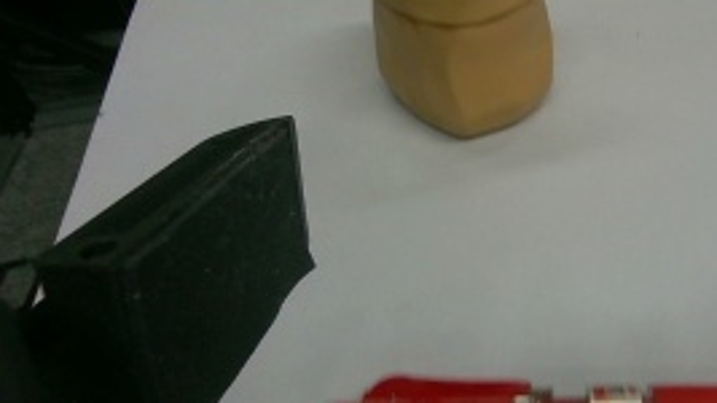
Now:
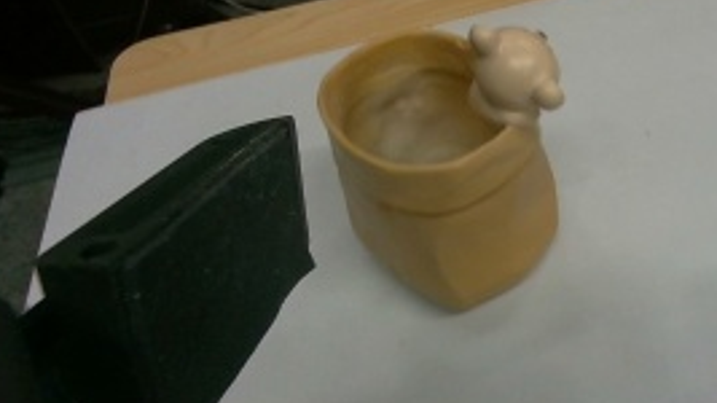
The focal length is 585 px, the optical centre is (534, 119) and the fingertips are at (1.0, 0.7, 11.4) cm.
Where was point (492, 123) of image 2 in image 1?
out of view
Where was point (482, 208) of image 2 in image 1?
[490, 29]
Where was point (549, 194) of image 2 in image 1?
[546, 47]
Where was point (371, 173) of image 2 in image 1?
out of view
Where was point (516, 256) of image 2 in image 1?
[516, 89]
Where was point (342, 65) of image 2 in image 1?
out of view
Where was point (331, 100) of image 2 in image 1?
out of view
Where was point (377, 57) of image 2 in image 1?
out of view
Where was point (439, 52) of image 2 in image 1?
out of view
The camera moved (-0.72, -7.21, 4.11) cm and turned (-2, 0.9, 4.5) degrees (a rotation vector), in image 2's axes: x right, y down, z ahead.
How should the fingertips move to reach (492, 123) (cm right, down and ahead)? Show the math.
Same point in image 1: out of view, so can't triangulate
Estimated depth ~ 19.1 cm
Right of the camera = (x - centre x) * depth / focal length = (492 - 534) * 19.1 / 585 = -1.4 cm
Down from the camera = (y - centre y) * depth / focal length = (123 - 119) * 19.1 / 585 = 0.1 cm
Offset = (right, down, depth) - fingertips = (-1.4, 0.1, 19.1) - (1.0, 0.7, 11.4) = (-2.4, -0.6, 7.7) cm
Between the fingers? no
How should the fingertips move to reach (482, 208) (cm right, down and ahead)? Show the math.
Same point in image 1: (490, 29)
Lens distortion: small
Without the rotation = (490, 29) rotated by (2, -0.9, -4.5) degrees = (473, 12)
Shift in y = 12 - 208 = -196 px
Pixels from centre = 12 - 119 = -107 px
Depth = (focal length * move down - pixels from centre * move ahead) / shift = (585 * (-7.21) - (-107) * 4.11) / (-196) = (-4217.85 - (-439.77)) / (-196) = -3778.08 / (-196) = 19.3 cm
Right of the camera = (x - centre x) * depth / focal length = (482 - 534) * 19.3 / 585 = -1.7 cm
Down from the camera = (y - centre y) * depth / focal length = (208 - 119) * 19.3 / 585 = 2.9 cm
Offset = (right, down, depth) - fingertips = (-1.7, 2.9, 19.3) - (1.0, 0.7, 11.4) = (-2.7, 2.2, 7.9) cm
Between the fingers? no
